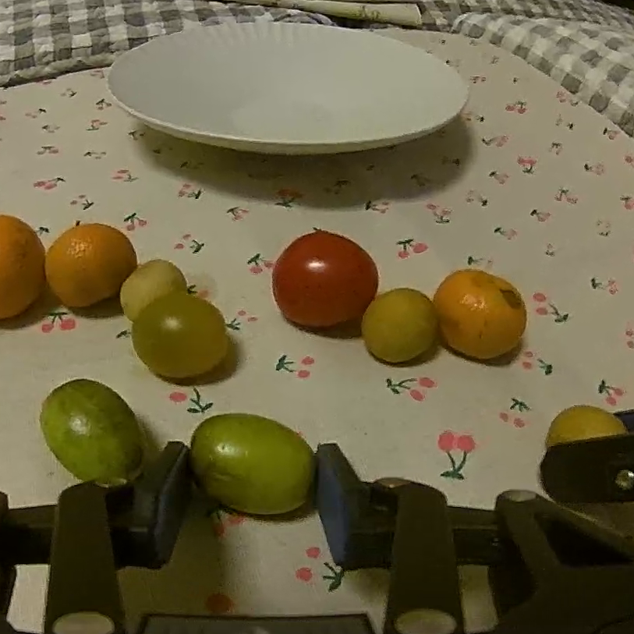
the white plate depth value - 15 in
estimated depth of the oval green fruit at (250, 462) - 6 in
